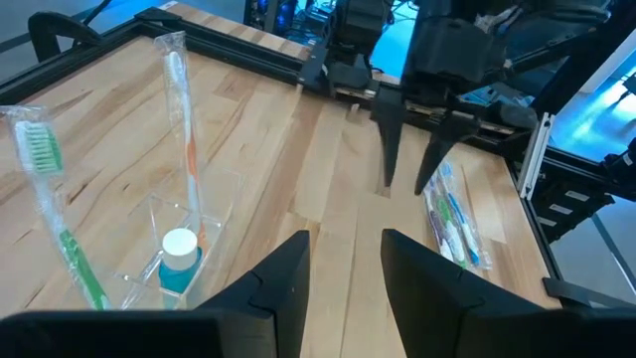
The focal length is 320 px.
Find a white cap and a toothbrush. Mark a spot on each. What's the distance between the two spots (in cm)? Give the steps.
White cap: pixel (180, 253), depth ≈ 21.5 cm
Toothbrush: pixel (36, 142), depth ≈ 16.9 cm
Difference in the image plane ≈ 8.9 cm
Depth difference = 21.5 - 16.9 = 4.6 cm
Total distance = sqrt(difference in the image plane^2 + depth difference^2) = sqrt(8.9^2 + 4.6^2) = 10.0 cm
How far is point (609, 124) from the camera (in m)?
3.071
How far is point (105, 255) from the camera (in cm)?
29.6
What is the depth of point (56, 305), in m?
0.258
